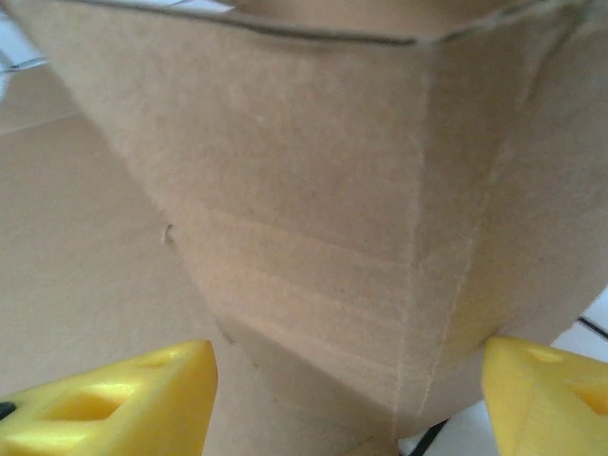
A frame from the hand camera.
From the lens, the cardboard at (383, 204) is about 5.6 centimeters away.
The alignment correction needed for the cardboard at (383, 204) in the gripper frame is 0.4 centimeters to the right and 4.8 centimeters up.
